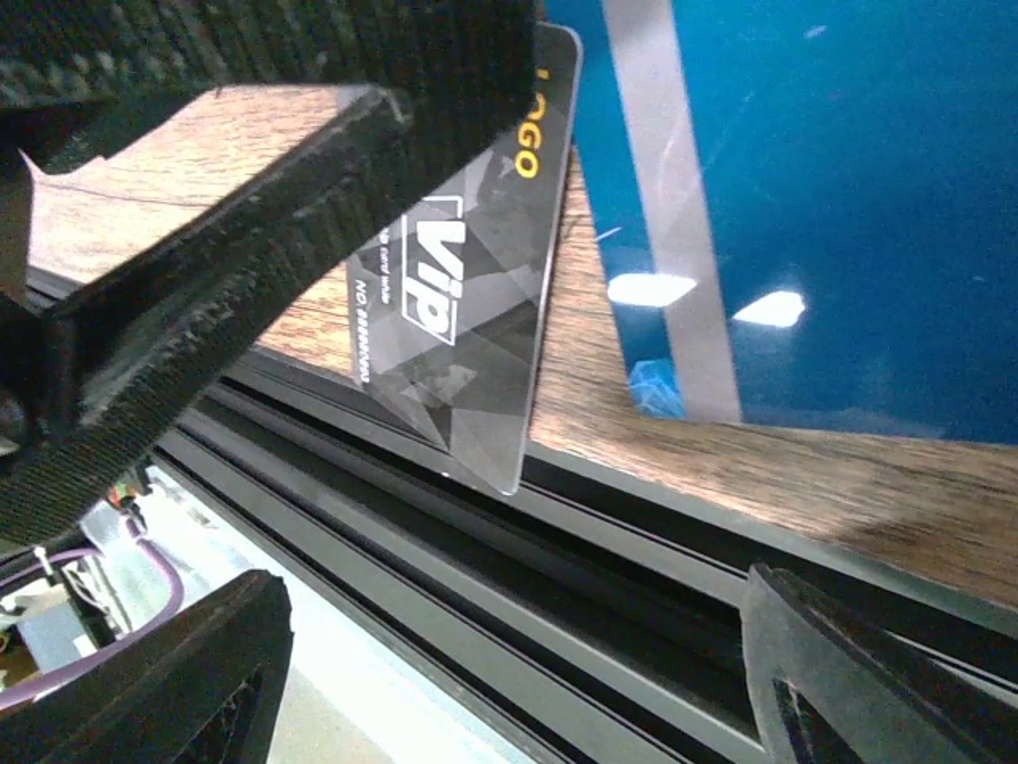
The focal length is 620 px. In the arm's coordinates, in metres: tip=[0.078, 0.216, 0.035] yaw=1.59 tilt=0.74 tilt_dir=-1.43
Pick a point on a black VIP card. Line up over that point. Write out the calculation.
Black VIP card: pixel (450, 282)
Where the gripper would land: (637, 499)
Error right in the picture: about -0.038 m
Error up in the picture: about 0.036 m
Picture right, in the arm's axes = (cos(yaw), sin(yaw)) = (cos(1.59), sin(1.59)) = (-0.019, 1.000)
Picture up, in the arm's axes = (-sin(yaw), cos(yaw)) = (-1.000, -0.019)
Move = error right * picture right + error up * picture up = -0.038 * (-0.019, 1.000) + 0.036 * (-1.000, -0.019) = (-0.035, -0.039) m
New position = tip + move = (0.078, 0.216) + (-0.035, -0.039) = (0.043, 0.177) m
Length of the move = sqrt((-0.035)^2 + (-0.039)^2) = 0.052 m
Already lined up (within 0.02 m)? 0.052 >= 0.02, so no
